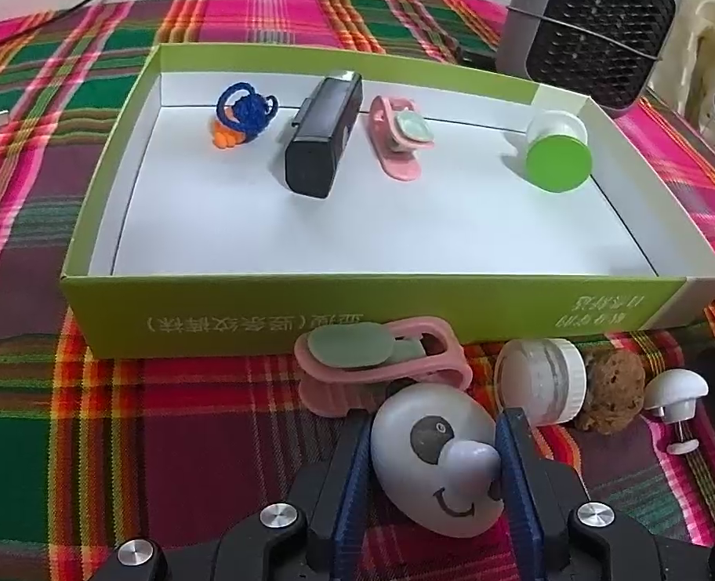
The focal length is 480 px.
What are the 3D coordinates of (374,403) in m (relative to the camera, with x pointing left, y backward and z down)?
(-0.004, -0.130, 0.031)

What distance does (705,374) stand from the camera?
0.160 m

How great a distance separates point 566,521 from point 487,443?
4.1 centimetres

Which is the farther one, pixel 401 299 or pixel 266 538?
pixel 401 299

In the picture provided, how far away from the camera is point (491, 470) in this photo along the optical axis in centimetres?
10.2

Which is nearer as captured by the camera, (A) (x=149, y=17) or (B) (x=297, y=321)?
(B) (x=297, y=321)

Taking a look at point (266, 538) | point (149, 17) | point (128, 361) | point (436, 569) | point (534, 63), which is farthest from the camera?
point (149, 17)

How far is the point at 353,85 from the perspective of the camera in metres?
0.201

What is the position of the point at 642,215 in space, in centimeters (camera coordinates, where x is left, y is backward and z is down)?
(-14.1, -21.0, -3.9)

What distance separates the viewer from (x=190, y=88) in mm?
210

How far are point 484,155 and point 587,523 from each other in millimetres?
200

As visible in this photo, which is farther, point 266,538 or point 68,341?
point 68,341

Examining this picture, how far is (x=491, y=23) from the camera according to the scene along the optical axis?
419 mm

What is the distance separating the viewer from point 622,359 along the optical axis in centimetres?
13.0

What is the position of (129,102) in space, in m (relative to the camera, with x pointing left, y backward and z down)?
(0.088, -0.157, -0.069)

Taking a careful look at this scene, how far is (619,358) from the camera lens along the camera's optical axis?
130 millimetres

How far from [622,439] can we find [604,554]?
3.72 inches

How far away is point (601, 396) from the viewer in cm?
12.6

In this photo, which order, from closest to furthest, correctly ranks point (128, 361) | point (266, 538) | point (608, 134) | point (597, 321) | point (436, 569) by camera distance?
1. point (266, 538)
2. point (436, 569)
3. point (128, 361)
4. point (597, 321)
5. point (608, 134)

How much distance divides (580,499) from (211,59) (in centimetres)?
22.2

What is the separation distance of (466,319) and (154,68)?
6.76 inches

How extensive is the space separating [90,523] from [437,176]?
19.2 centimetres

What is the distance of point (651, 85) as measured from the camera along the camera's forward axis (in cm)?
62.9
